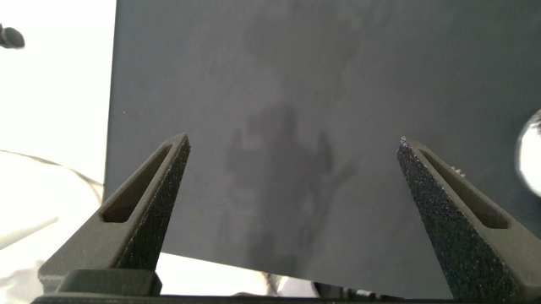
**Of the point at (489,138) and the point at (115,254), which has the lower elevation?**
The point at (489,138).

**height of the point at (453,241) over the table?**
Around 0.270 m.

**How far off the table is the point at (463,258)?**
Around 0.275 m.

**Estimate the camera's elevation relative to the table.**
Around 0.352 m.

